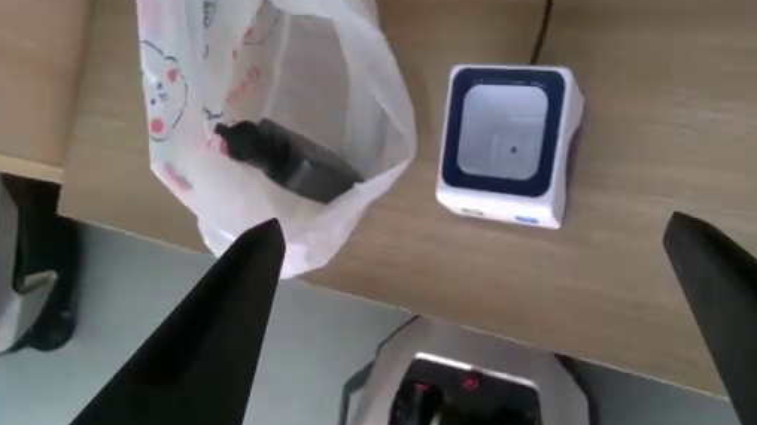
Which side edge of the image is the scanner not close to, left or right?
left
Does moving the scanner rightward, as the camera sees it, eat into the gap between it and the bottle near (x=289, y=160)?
no
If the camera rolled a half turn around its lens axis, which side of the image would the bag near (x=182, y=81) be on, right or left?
right
